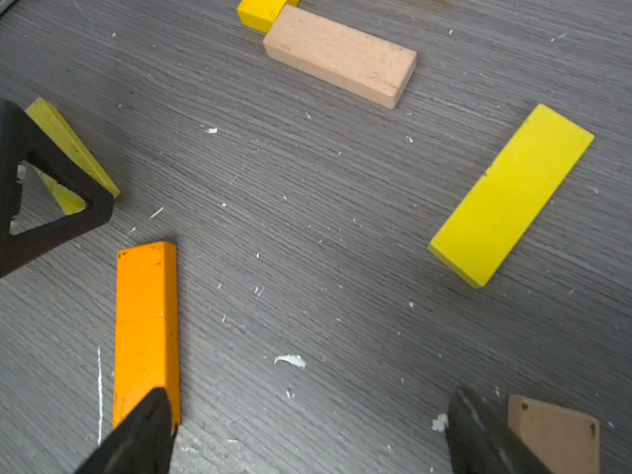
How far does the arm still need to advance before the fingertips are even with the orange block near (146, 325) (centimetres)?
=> The orange block near (146, 325) is 8.6 cm ahead.
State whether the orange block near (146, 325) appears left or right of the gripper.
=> Confirmed: left.
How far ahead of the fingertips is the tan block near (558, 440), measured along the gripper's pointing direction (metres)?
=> 0.033 m ahead.
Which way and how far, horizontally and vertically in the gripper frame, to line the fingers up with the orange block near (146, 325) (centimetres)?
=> It's 9.0 cm to the left and 6.3 cm down.
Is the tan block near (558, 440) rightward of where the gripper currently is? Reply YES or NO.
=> YES
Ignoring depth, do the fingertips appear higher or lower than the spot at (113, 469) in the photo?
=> In the photo, the fingertips appear higher than the spot at (113, 469).
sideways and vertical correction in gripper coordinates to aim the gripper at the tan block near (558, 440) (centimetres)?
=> The alignment correction needed for the tan block near (558, 440) in the tool frame is 9.4 cm to the right and 6.5 cm down.
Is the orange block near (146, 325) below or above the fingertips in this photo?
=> In the photo, the orange block near (146, 325) is above the fingertips.
